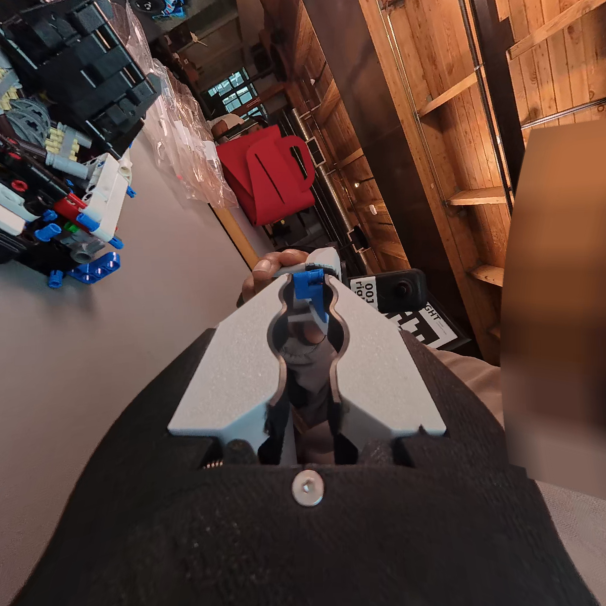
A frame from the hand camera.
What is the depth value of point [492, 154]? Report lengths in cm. 319.7
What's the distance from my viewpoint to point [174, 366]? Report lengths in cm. 8.2
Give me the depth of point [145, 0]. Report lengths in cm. 44.4
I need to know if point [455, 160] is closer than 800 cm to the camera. Yes.
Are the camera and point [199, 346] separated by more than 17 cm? No.
